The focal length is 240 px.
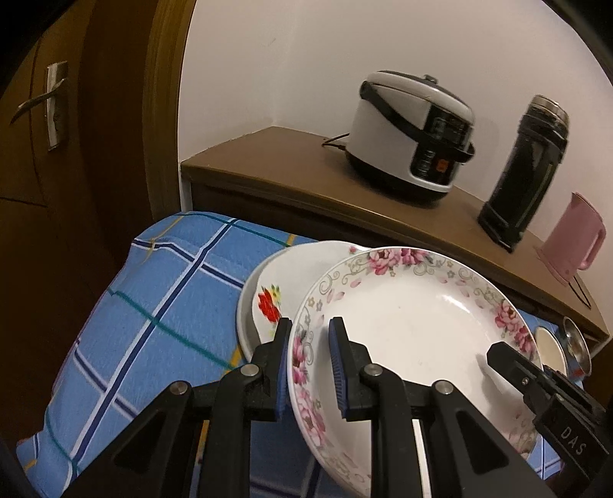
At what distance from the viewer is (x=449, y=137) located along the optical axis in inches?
10.60

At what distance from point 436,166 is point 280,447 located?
0.39 metres

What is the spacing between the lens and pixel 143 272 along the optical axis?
0.650 ft

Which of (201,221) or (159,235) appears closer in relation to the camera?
(159,235)

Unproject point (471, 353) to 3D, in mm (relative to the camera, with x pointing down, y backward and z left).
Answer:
(65, -132, -118)

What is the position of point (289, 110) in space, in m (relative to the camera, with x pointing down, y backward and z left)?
(-0.440, -0.575, 0.056)

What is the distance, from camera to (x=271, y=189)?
0.31 m

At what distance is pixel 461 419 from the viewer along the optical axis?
0.166 ft

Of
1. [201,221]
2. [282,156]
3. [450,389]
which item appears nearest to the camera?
[450,389]

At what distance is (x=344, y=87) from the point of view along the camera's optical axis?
1.640 feet

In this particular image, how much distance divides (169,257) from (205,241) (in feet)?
0.15

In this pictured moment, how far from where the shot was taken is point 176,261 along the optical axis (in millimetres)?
218

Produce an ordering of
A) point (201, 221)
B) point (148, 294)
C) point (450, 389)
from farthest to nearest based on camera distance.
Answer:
point (201, 221) → point (148, 294) → point (450, 389)

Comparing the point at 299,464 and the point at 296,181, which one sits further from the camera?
the point at 296,181

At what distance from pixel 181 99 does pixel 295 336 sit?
0.34m

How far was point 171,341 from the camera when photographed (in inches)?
6.37

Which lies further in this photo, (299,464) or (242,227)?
(242,227)

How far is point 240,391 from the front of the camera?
0.07 m

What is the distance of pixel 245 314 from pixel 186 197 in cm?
26.9

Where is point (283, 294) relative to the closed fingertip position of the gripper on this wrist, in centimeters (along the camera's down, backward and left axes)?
(-0.9, -7.0, 2.1)

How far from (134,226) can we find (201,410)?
0.36 meters

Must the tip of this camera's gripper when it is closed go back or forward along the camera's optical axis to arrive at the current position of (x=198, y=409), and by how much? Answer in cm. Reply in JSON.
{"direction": "back", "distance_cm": 6.8}

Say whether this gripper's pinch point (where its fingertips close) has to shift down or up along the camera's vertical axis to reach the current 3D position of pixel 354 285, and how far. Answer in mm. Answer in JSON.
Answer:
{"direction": "up", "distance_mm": 21}

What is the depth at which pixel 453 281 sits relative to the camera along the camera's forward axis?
0.16m

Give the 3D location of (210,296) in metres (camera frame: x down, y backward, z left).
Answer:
(0.030, -0.204, 0.091)

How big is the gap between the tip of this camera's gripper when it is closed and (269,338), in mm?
41

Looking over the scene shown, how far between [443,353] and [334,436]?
0.10 metres
